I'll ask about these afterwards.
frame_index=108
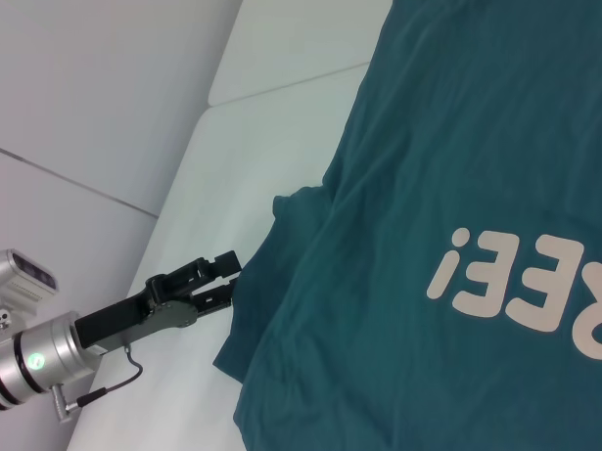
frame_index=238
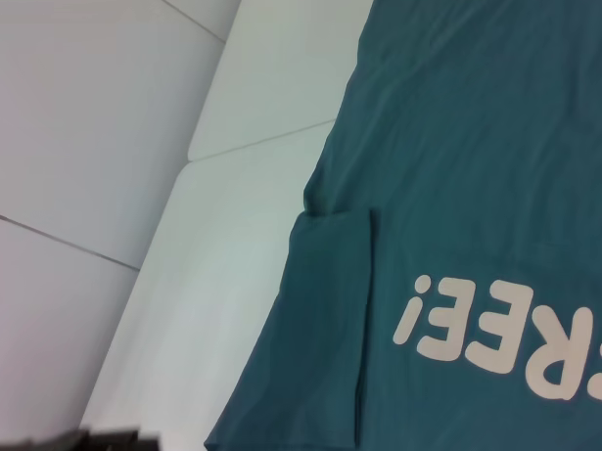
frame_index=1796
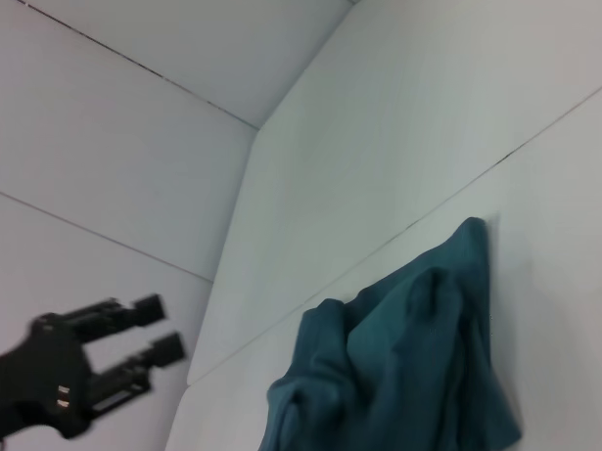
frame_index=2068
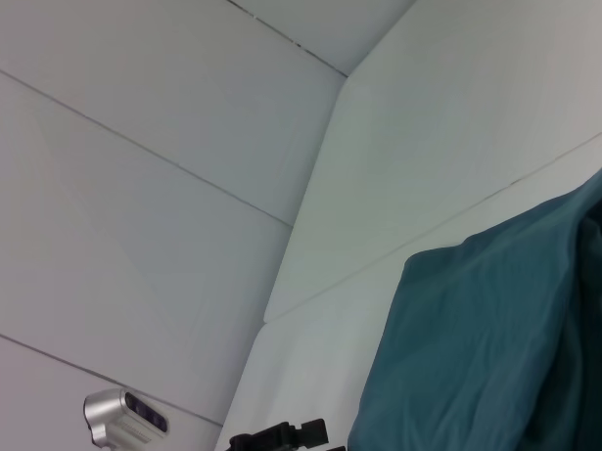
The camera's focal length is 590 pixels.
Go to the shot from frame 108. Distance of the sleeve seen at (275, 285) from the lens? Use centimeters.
Approximately 53.9 centimeters.
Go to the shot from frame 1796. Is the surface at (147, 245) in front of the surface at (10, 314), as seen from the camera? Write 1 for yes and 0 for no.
0
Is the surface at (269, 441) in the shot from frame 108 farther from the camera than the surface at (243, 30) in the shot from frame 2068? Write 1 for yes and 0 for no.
0
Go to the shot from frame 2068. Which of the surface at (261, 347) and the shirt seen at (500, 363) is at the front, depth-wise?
The shirt seen at (500, 363).
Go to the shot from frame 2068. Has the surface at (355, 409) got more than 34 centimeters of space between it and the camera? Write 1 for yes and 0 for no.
1
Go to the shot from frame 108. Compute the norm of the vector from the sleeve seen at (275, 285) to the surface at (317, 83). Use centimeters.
Approximately 22.2 centimeters.
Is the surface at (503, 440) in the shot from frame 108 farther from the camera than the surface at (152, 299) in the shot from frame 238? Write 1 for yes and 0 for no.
0
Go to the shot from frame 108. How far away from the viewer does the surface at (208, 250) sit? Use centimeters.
Approximately 67.0 centimeters.
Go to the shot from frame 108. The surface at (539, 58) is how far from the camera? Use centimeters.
Approximately 39.5 centimeters.
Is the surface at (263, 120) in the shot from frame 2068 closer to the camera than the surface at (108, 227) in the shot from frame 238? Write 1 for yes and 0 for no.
0
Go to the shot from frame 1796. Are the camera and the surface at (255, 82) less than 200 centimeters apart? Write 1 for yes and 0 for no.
1
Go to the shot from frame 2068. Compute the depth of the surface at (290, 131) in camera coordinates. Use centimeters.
Approximately 119.6 centimeters.
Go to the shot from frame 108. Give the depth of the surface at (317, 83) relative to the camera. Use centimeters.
Approximately 62.0 centimeters.
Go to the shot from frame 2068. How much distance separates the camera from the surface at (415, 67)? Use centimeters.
Approximately 92.7 centimeters.
